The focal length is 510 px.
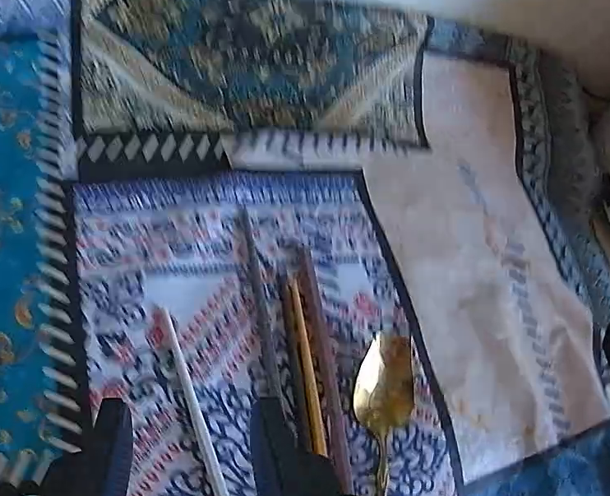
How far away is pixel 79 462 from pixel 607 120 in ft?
1.725

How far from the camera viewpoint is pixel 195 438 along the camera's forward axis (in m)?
0.199

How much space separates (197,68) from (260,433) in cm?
25.5

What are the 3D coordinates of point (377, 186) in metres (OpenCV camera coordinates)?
(0.046, -0.039, 0.315)

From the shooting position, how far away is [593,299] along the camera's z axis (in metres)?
0.360

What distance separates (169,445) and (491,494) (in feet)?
0.570

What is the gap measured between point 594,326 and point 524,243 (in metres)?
0.083

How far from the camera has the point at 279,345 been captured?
0.236 m

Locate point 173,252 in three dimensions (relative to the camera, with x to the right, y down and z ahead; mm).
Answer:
(-64, 2, 239)

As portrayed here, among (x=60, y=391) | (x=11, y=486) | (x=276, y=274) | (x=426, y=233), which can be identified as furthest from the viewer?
(x=426, y=233)

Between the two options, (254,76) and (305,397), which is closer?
(305,397)

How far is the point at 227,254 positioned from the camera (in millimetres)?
251

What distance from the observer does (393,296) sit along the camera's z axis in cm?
27.7

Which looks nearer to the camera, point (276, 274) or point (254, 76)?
point (276, 274)

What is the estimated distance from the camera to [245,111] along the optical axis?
0.310 m

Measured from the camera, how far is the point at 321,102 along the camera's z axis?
339mm

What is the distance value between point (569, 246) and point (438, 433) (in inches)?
8.88

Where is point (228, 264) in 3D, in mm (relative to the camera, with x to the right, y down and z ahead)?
(-38, 8, 248)

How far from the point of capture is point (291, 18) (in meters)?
0.294

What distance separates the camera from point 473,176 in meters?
0.366

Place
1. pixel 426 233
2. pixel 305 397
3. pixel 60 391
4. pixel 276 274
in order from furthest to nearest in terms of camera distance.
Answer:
1. pixel 426 233
2. pixel 276 274
3. pixel 305 397
4. pixel 60 391

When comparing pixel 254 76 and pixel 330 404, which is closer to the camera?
pixel 330 404

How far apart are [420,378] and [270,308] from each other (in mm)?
88
